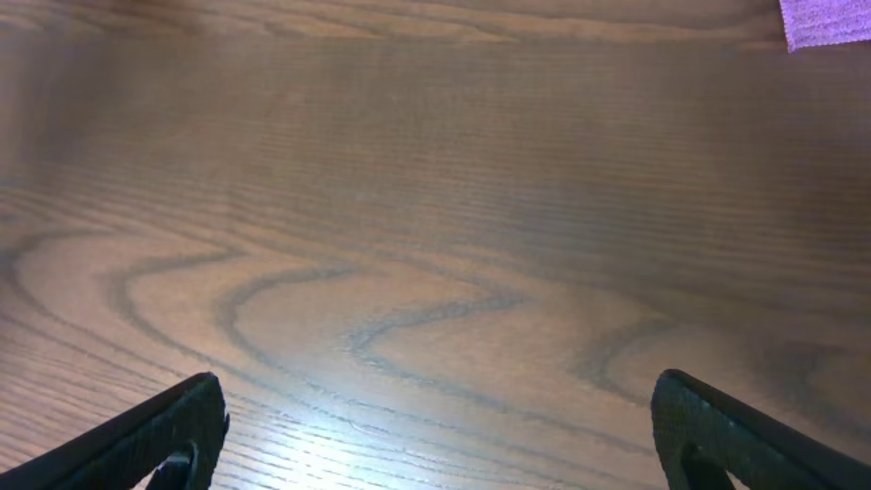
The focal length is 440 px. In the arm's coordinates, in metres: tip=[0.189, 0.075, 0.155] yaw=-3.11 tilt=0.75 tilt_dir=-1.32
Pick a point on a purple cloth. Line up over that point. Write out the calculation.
Purple cloth: at (824, 22)
Going straight down, the gripper lands at: (490, 389)
Error right in the picture ≈ 0.203 m
Error up in the picture ≈ 0.206 m
Picture right, in the arm's axes = (cos(yaw), sin(yaw)) = (cos(-3.11), sin(-3.11)) = (-1.000, -0.032)
Picture up, in the arm's axes = (-sin(yaw), cos(yaw)) = (0.032, -1.000)
Move = error right * picture right + error up * picture up = 0.203 * (-1.000, -0.032) + 0.206 * (0.032, -1.000) = (-0.196, -0.212) m
Target = tip + move = (0.189, 0.075) + (-0.196, -0.212) = (-0.007, -0.137) m
Distance to move = sqrt((-0.196)^2 + (-0.212)^2) = 0.289 m
Lined up to begin with (within 0.02 m)? 0.289 >= 0.02, so no
